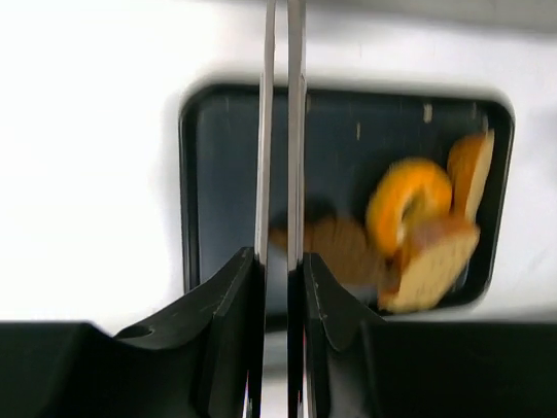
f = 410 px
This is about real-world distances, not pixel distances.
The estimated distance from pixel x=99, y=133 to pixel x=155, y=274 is 131 mm.
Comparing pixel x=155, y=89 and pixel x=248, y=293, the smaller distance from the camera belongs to pixel x=248, y=293.
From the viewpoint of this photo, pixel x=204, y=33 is 336 mm away.
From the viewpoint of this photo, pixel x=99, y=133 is 331 mm away.
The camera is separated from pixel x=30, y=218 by 332 mm.
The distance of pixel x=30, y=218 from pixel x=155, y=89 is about 146 mm.
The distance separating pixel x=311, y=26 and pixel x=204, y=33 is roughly 94 mm.
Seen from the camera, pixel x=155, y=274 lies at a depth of 370 mm.
